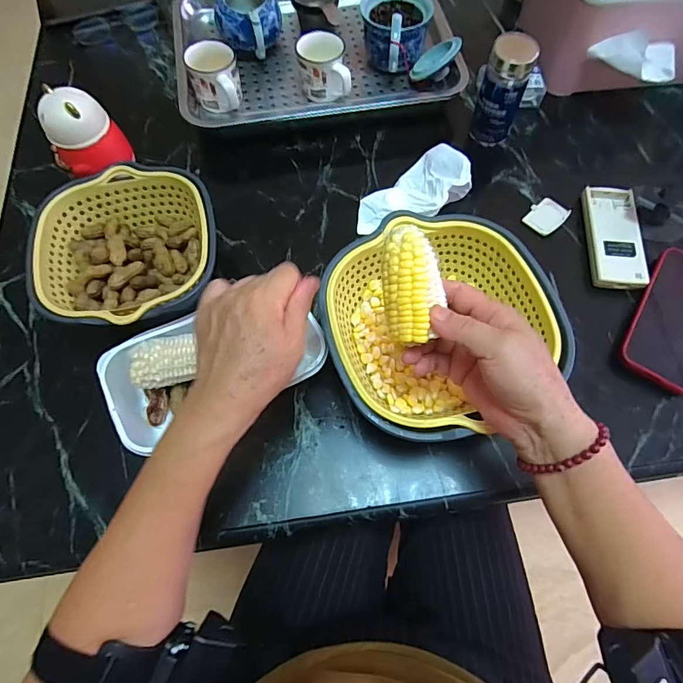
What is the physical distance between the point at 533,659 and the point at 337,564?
21.2 centimetres

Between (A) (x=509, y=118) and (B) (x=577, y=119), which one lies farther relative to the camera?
(B) (x=577, y=119)

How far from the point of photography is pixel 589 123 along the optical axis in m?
0.572

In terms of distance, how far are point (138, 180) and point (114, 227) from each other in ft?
0.185

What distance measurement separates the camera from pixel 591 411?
1.354ft

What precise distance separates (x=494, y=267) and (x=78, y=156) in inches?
17.98

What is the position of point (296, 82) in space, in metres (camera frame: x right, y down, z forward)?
(-0.056, -0.332, 0.567)

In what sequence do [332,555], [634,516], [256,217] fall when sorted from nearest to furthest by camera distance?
[634,516], [332,555], [256,217]

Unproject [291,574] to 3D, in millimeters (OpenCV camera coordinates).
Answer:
(-52, 247, 454)

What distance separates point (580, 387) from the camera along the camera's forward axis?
424 mm

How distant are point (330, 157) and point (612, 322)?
38.5 cm

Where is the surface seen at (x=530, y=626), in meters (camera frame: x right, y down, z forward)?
(0.195, 0.292, 0.426)

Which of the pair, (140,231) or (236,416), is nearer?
(236,416)

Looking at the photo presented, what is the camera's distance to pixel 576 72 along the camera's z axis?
0.560m

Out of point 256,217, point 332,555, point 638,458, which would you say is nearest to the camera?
point 638,458

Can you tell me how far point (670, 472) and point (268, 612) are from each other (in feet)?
1.367

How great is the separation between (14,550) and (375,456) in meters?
0.322

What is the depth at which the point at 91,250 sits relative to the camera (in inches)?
17.29

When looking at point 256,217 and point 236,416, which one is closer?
point 236,416

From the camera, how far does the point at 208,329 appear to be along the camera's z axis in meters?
0.296

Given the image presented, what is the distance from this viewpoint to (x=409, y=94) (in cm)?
55.5

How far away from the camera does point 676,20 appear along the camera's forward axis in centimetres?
52.0

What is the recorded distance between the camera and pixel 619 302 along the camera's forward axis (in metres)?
0.460
